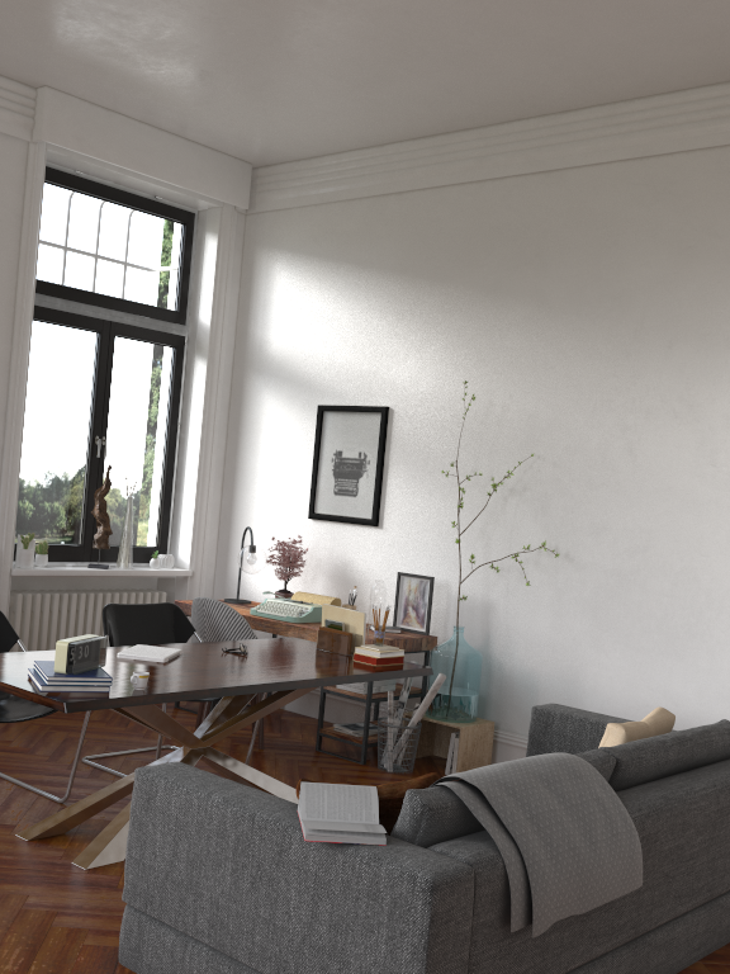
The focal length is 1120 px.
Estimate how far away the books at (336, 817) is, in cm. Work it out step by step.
Endpoints: (297, 810), (378, 815)
True size ~ 23.1 cm
Apparent size = sqrt((378 - 297)**2 + (815 - 810)**2) = 81 px
Distance from the camera = focal length * true size / apparent size = 1120 * 23.1 / 81 = 319.4 cm
